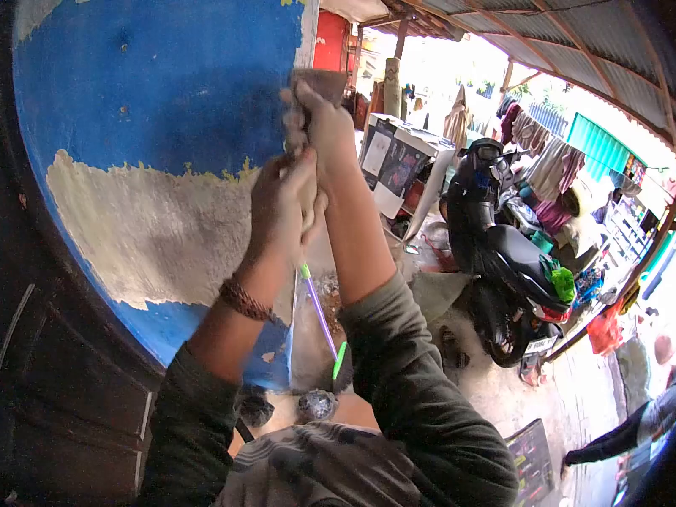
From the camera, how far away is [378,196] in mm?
2130

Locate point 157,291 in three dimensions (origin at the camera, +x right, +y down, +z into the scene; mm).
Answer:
(-464, 105, 553)

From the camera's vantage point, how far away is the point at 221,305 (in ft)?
0.73

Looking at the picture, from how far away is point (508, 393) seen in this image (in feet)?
4.35

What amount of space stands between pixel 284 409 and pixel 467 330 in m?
1.29

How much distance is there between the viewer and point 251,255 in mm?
223

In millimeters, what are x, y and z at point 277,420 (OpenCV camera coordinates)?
(-281, 842, 1082)

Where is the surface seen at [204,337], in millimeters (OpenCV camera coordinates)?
(-130, 85, 224)

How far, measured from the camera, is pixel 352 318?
29.1 centimetres

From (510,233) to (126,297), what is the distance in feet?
6.39

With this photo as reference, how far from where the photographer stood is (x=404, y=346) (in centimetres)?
26.6

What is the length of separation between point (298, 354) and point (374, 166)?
1563mm

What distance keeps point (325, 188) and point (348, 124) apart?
2.80 inches

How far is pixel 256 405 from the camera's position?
3.348 feet

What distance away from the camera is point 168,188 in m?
0.35

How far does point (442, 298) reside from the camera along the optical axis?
1680mm

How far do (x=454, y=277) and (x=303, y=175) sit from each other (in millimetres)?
1650

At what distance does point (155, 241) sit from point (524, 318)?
160.6cm

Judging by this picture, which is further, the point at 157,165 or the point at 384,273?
the point at 157,165
